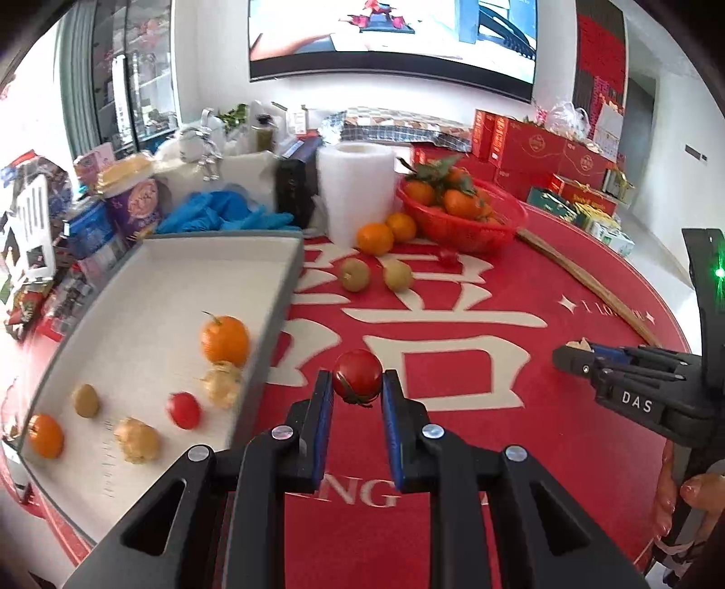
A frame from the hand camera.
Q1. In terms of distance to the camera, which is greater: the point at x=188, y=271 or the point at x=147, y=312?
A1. the point at x=188, y=271

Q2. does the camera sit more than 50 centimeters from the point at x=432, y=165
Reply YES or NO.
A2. NO

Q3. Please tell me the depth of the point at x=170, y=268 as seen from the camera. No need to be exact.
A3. 26 centimeters

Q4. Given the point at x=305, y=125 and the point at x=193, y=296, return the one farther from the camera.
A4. the point at x=305, y=125

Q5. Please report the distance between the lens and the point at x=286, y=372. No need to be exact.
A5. 18 centimeters

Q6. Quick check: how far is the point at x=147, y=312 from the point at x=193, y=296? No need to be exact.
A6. 5 centimeters

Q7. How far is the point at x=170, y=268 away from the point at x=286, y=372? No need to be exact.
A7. 19 centimeters

